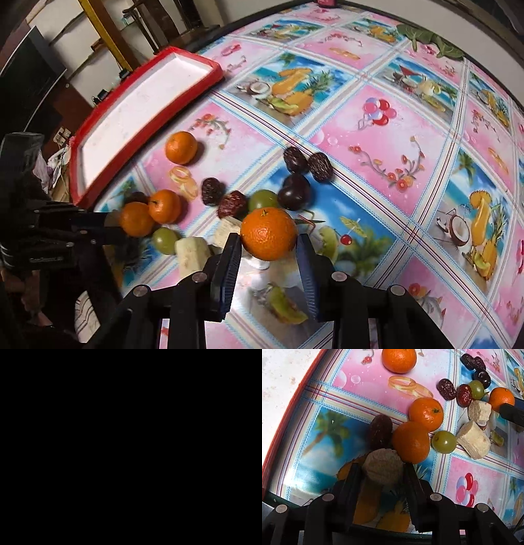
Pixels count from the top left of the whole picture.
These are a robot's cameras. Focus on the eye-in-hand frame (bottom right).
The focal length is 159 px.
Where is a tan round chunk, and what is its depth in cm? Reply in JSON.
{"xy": [383, 466], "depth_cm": 11.3}
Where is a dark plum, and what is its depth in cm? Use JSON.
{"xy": [482, 378], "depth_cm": 18.4}
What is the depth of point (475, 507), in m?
0.065
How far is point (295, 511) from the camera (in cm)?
6.8
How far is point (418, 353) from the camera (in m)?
0.185
